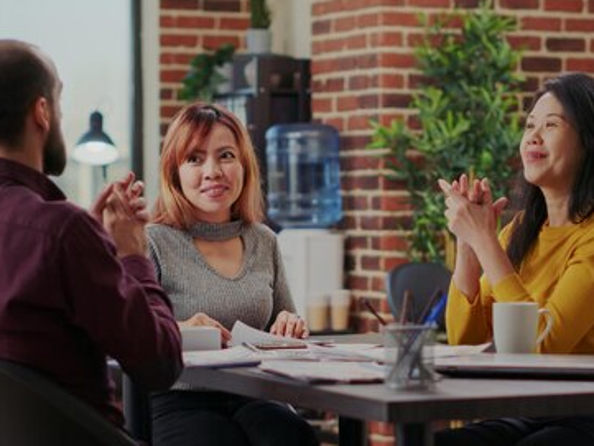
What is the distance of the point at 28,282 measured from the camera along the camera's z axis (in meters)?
2.45

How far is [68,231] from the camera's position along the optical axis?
8.09 feet

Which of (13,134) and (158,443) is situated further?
(158,443)

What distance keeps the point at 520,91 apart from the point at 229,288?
2.97 m

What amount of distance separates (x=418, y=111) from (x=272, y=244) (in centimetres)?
243

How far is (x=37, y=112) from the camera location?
2.62m

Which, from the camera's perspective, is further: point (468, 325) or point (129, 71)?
point (129, 71)

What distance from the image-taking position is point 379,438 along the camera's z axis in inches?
249

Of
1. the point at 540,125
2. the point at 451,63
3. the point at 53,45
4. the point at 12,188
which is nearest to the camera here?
the point at 12,188

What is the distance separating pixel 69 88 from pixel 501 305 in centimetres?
461

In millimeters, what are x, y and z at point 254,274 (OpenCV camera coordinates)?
(-97, 116, 3755)

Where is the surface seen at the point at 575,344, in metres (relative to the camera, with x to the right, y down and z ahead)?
(0.54, 0.24, 3.17)

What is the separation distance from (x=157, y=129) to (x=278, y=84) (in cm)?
91

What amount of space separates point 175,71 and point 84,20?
456 millimetres

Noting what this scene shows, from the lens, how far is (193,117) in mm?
3802

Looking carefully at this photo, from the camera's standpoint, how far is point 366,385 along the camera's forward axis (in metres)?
2.53

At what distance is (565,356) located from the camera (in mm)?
2867

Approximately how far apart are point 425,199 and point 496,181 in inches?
10.7

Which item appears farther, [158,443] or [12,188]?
[158,443]

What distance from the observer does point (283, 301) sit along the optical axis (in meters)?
3.84

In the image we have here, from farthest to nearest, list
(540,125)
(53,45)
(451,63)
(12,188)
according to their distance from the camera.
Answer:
(53,45) > (451,63) > (540,125) > (12,188)

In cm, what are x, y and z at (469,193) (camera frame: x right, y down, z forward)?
(34, -6, 326)

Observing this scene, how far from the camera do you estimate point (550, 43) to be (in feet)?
21.4
